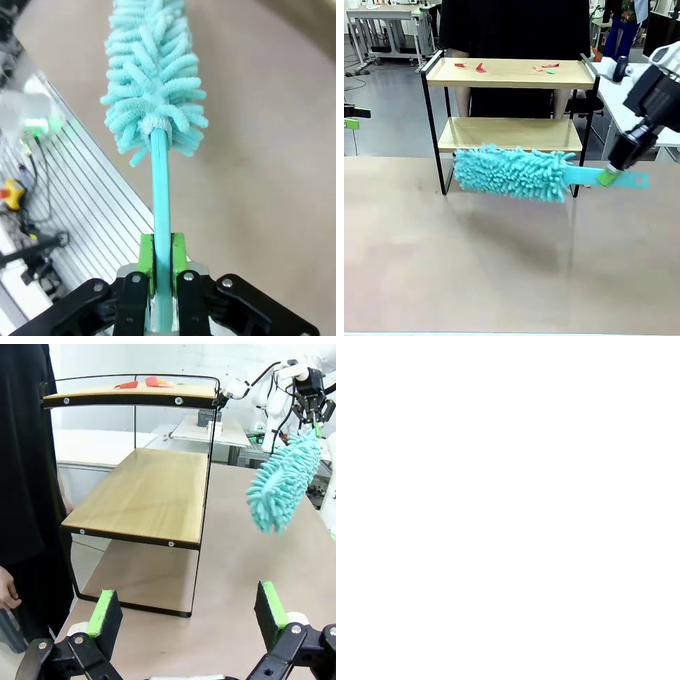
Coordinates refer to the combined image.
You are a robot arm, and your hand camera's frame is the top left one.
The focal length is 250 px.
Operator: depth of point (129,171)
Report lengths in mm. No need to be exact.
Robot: 466
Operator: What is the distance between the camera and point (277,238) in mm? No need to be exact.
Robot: 375
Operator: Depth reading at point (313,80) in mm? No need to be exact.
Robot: 342
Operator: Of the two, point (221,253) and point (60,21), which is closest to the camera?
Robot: point (221,253)
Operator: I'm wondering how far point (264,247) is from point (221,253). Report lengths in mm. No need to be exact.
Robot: 75
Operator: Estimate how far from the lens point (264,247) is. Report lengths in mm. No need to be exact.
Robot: 383
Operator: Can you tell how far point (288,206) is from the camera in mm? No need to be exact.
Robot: 368
